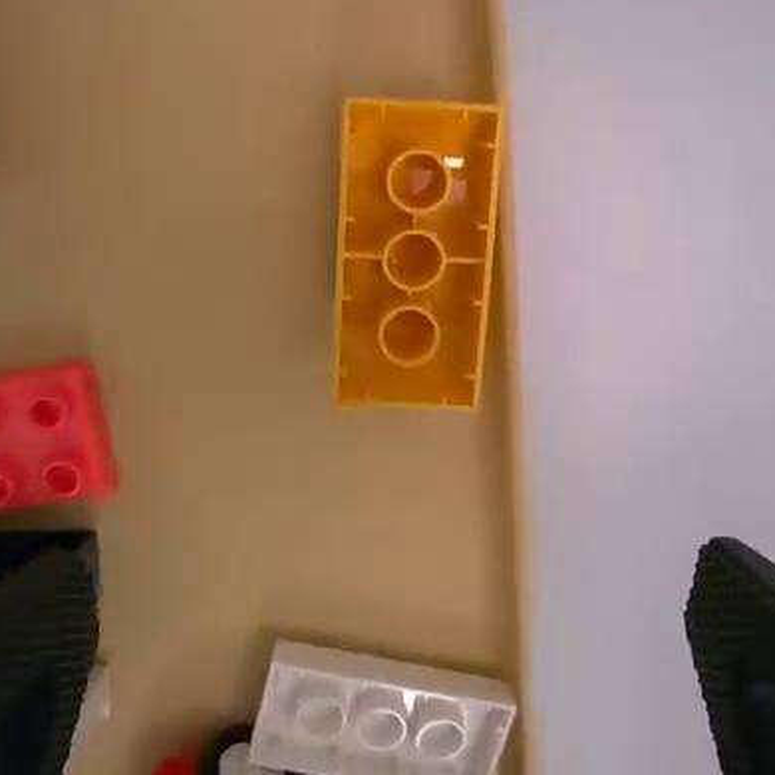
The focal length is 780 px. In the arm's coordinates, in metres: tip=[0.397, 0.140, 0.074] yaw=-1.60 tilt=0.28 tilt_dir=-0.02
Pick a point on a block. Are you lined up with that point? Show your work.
Block: pixel (340, 714)
Spot straight below the gripper: (395, 403)
Gap right in the picture ≈ -0.014 m
Gap up in the picture ≈ -0.088 m
Picture right, in the arm's axes = (cos(yaw), sin(yaw)) = (cos(-1.60), sin(-1.60)) = (-0.029, -1.000)
Picture up, in the arm's axes = (-sin(yaw), cos(yaw)) = (1.000, -0.029)
Move = gap right * picture right + gap up * picture up = -0.014 * (-0.029, -1.000) + (-0.088) * (1.000, -0.029) = (-0.088, 0.017) m
Target = tip + move = (0.397, 0.140) + (-0.088, 0.017) = (0.309, 0.157) m
Distance to move = sqrt((-0.088)^2 + 0.017^2) = 0.090 m
Lined up (within 0.02 m)? 0.090 >= 0.02, so no
